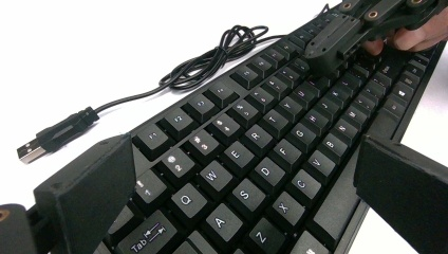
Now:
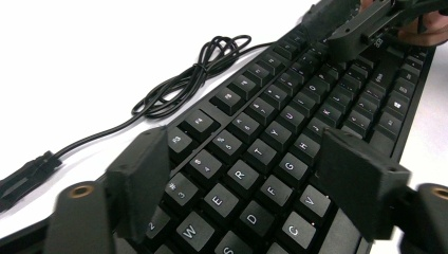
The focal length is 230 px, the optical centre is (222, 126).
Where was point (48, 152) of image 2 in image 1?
[89, 108]
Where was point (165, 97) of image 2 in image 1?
[189, 73]
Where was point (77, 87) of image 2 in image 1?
[111, 60]
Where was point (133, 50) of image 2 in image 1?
[160, 33]
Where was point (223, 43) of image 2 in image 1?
[242, 32]
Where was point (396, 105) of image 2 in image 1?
[400, 93]
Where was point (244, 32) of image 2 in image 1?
[261, 24]
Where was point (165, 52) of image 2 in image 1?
[189, 37]
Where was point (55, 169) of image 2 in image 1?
[94, 123]
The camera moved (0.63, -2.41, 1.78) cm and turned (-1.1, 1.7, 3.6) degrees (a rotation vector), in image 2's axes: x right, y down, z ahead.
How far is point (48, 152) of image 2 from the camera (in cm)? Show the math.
Same point in image 1: (89, 108)
Lens distortion: small
Corrected for the turn = (89, 108) rotated by (1.1, -1.7, -3.6) degrees = (79, 112)
Parallax in y = 112 − 152 = -40 px
Pixels from centre = 112 − 126 = -14 px
Depth = (focal length × move down − pixels from centre × move ahead) ÷ parallax = (230 × (-2.41) − (-14) × 1.78) ÷ (-40) = (-554.3 − (-24.92)) ÷ (-40) = -529.38 ÷ (-40) = 13.2 cm
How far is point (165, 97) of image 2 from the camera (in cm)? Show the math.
Same point in image 1: (189, 73)
Lens distortion: small
Corrected for the turn = (189, 73) rotated by (1.1, -1.7, -3.6) degrees = (178, 70)
Parallax in y = 70 − 97 = -27 px
Pixels from centre = 70 − 126 = -56 px
Depth = (focal length × move down − pixels from centre × move ahead) ÷ parallax = (230 × (-2.41) − (-56) × 1.78) ÷ (-27) = (-554.3 − (-99.68)) ÷ (-27) = -454.62 ÷ (-27) = 16.8 cm
